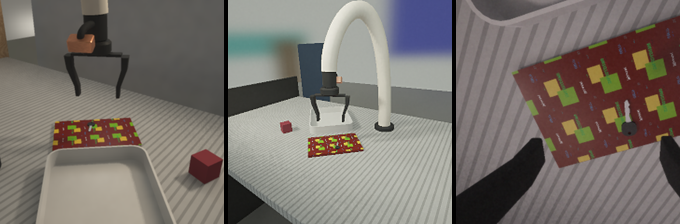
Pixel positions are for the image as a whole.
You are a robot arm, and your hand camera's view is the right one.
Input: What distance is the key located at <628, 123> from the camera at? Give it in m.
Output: 0.23 metres
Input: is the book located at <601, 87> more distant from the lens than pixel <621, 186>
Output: No
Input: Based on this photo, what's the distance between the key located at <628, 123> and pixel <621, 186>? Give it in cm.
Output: 11 centimetres
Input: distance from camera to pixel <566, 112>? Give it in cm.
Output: 25 centimetres
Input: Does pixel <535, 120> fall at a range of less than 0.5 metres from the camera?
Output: Yes
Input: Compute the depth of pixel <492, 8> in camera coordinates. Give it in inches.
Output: 9 inches
